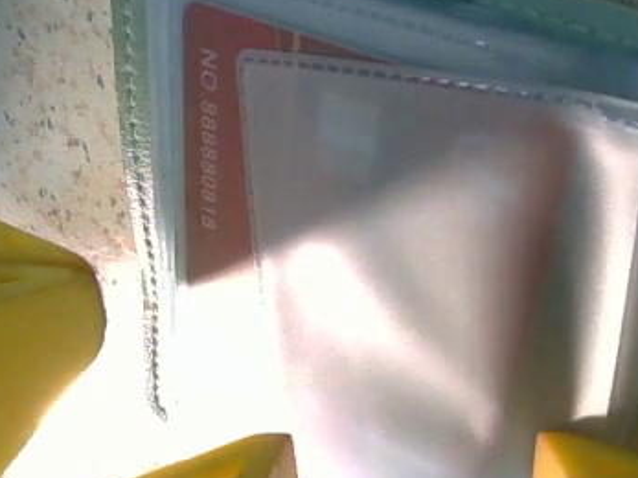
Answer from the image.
Prompt: Say the depth of the thin red-banded card at (206, 67). Give it in inches. Round it.
Response: 4

Prompt: Distance, the thin red-banded card at (206, 67) to pixel (499, 168)? Give it in inches. Round it.
Response: 2

Prompt: What's the depth to pixel (72, 168)? Give it in inches. Round it.
Response: 6

Prompt: From the camera, how far is pixel (331, 100)? Give it in inches. Round it.
Response: 3

Prompt: Give me the range from the camera to pixel (637, 146). Give it in inches. Round it.
Response: 3

